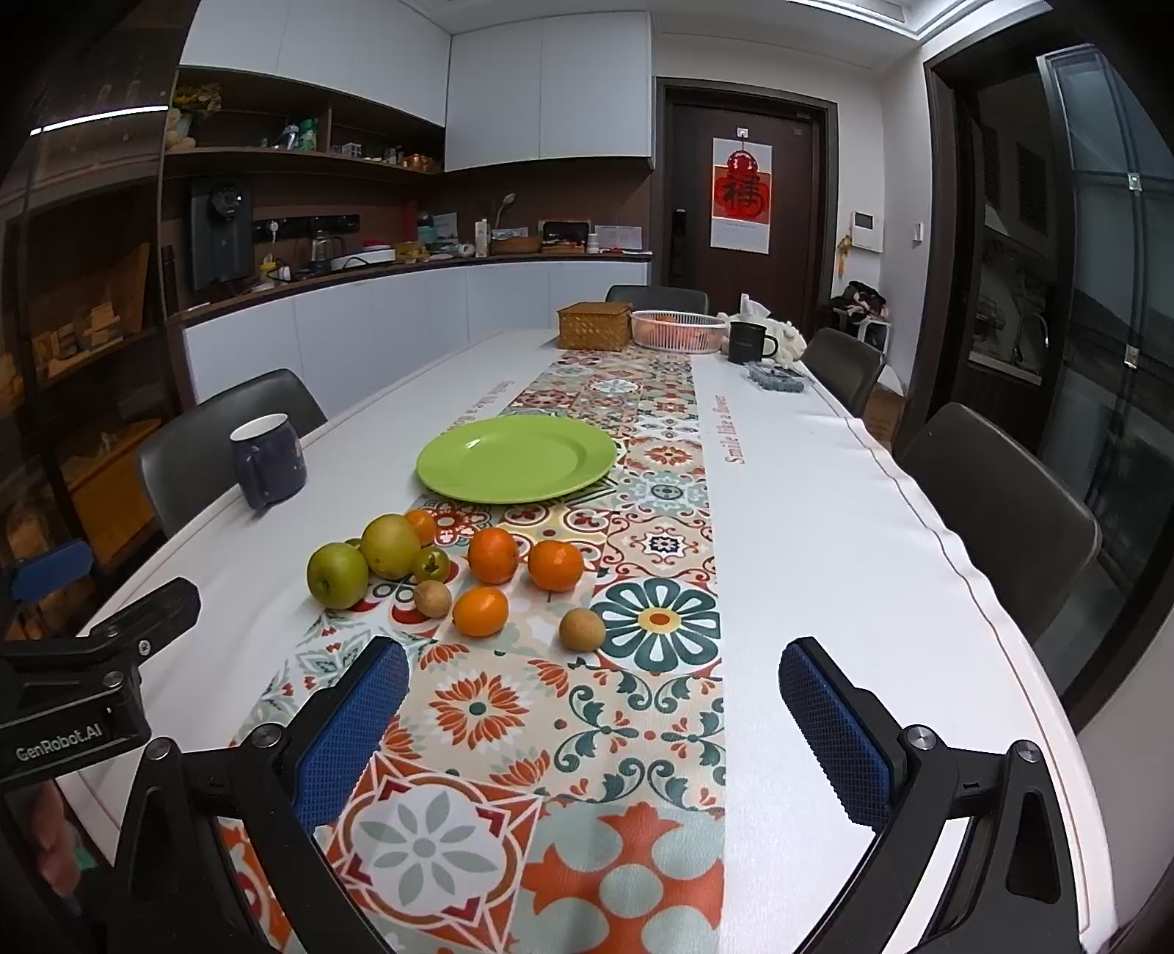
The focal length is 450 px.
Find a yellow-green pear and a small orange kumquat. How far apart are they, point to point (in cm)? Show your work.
Yellow-green pear: at (390, 545), depth ≈ 31.2 cm
Small orange kumquat: at (479, 610), depth ≈ 27.5 cm
Offset across the image ≈ 8.7 cm
Depth offset = 31.2 - 27.5 = 3.7 cm
Total distance = sqrt(offset across the image^2 + depth offset^2) = sqrt(8.7^2 + 3.7^2) = 9.5 cm
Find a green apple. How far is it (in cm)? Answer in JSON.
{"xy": [337, 574], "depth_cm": 27.9}
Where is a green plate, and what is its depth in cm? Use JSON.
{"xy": [515, 456], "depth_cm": 51.4}
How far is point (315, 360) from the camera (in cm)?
113.5
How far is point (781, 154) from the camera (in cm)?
178.0
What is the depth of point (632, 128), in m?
1.51
